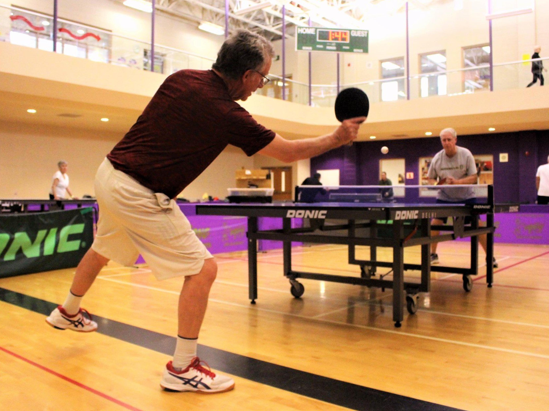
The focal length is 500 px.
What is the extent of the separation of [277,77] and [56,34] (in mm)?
6752

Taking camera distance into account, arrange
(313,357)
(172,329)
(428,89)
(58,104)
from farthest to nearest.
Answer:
(428,89), (58,104), (172,329), (313,357)

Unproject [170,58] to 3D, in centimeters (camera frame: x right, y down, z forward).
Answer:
(-269, -385, 1302)

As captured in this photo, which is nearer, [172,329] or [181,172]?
[181,172]

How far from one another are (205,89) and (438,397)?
1.72 metres

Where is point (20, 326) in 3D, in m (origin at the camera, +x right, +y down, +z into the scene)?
(-1.78, 0.85, 3.54)

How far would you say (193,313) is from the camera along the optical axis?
225cm

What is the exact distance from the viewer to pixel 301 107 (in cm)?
1616

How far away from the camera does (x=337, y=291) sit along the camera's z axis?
503 centimetres

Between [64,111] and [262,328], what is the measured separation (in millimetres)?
11850

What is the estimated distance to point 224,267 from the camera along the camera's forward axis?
22.1 feet

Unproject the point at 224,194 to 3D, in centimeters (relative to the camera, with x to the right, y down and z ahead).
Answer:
(-217, -49, 2175)

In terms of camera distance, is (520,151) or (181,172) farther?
(520,151)

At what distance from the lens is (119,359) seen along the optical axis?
2794 millimetres

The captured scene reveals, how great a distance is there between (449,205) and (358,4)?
15.3 metres

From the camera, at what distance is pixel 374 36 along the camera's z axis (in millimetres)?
19097

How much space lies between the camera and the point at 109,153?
2287mm

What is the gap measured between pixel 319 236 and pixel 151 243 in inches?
73.0

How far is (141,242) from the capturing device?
2.33 m

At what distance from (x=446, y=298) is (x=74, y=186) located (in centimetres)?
1468

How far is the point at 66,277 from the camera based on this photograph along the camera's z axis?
19.2ft

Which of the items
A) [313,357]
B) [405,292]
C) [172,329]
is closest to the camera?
[313,357]

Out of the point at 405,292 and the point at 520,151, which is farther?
the point at 520,151
